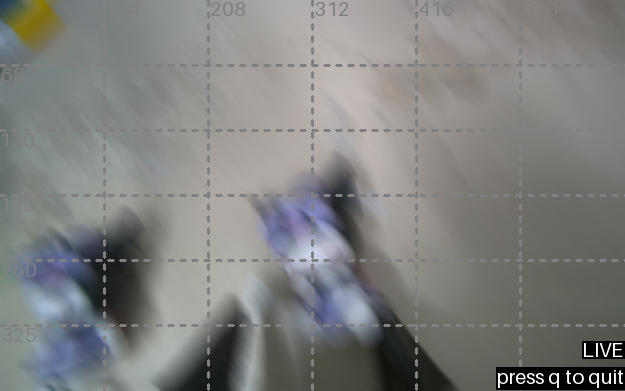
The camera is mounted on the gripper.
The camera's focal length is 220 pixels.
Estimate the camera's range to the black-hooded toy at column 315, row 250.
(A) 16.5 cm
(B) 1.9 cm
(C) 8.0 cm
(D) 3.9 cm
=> (C)
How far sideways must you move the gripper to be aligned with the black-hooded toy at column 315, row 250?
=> right by 0.3 cm
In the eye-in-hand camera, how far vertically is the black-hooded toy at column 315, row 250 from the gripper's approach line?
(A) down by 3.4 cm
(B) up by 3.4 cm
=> (B)
